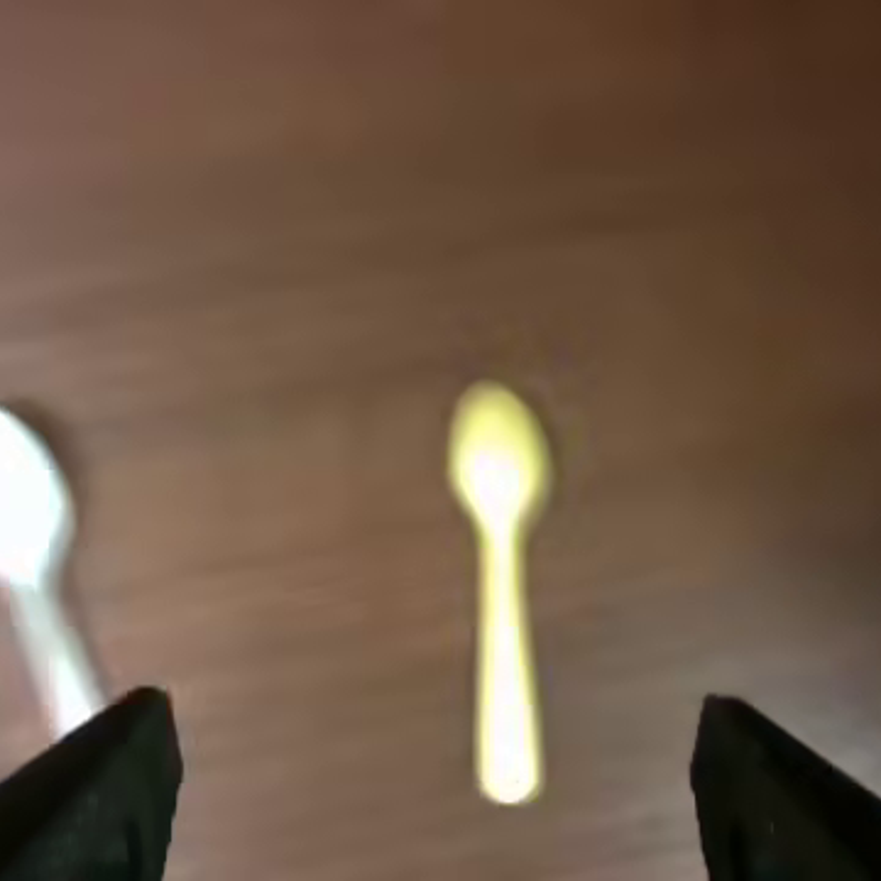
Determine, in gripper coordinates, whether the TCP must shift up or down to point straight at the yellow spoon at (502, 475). Down
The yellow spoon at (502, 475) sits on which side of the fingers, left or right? Right
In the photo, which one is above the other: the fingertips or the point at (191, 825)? The fingertips
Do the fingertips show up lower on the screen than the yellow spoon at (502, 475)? Yes
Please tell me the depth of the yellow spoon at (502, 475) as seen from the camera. 300 millimetres
